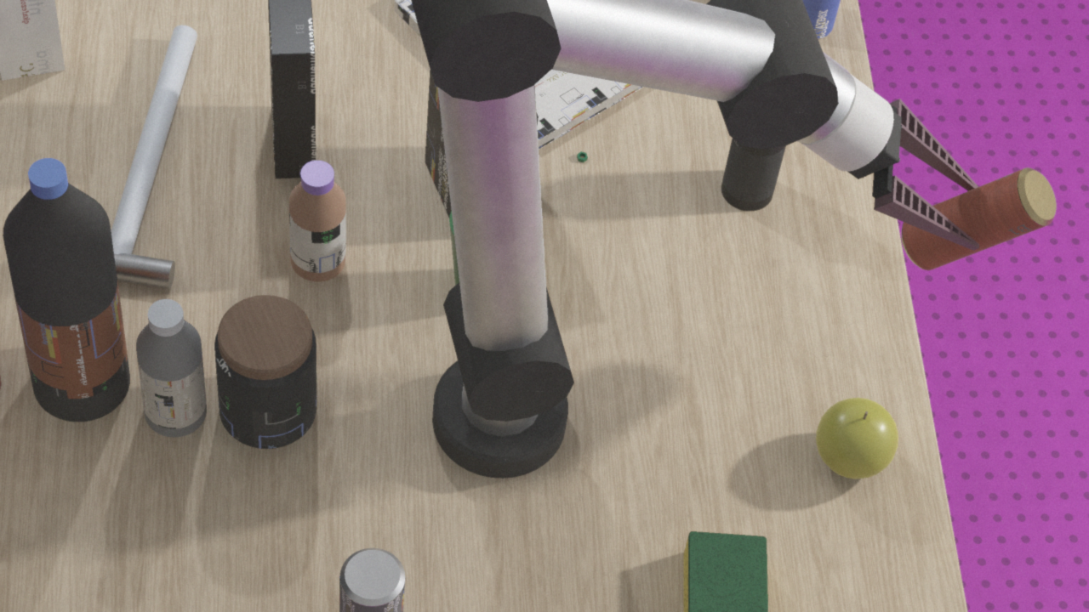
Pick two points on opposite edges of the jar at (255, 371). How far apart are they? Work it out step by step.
True size ≈ 8.6 cm
Edge pixels: (216, 372), (316, 371)
Size in the image = √((316 - 216)² + (372 - 371)²) = 100 px
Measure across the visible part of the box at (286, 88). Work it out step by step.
True size ≈ 4.1 cm
Edge pixels: (270, 89), (315, 88)
Size in the image = √((315 - 270)² + (89 - 88)²) = 45 px
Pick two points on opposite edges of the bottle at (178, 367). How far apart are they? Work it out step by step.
True size ≈ 5.5 cm
Edge pixels: (139, 371), (202, 365)
Size in the image = √((202 - 139)² + (371 - 365)²) = 63 px
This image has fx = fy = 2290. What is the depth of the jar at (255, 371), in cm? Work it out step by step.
Distance from the camera = focal length × true size / size in the image = 2290 × 8.6 / 100 = 196.9 cm
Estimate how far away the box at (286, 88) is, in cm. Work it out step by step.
Distance from the camera = focal length × true size / size in the image = 2290 × 4.1 / 45 = 208.6 cm
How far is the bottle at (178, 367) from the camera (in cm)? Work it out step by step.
Distance from the camera = focal length × true size / size in the image = 2290 × 5.5 / 63 = 199.9 cm
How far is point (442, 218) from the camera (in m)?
2.228
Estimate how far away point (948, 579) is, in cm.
204.4
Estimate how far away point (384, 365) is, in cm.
212.7
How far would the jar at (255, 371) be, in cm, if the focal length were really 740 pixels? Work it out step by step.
Distance from the camera = focal length × true size / size in the image = 740 × 8.6 / 100 = 63.6 cm
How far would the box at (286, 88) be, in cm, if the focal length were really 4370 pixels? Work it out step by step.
Distance from the camera = focal length × true size / size in the image = 4370 × 4.1 / 45 = 398.2 cm
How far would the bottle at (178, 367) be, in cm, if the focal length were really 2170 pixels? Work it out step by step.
Distance from the camera = focal length × true size / size in the image = 2170 × 5.5 / 63 = 189.4 cm
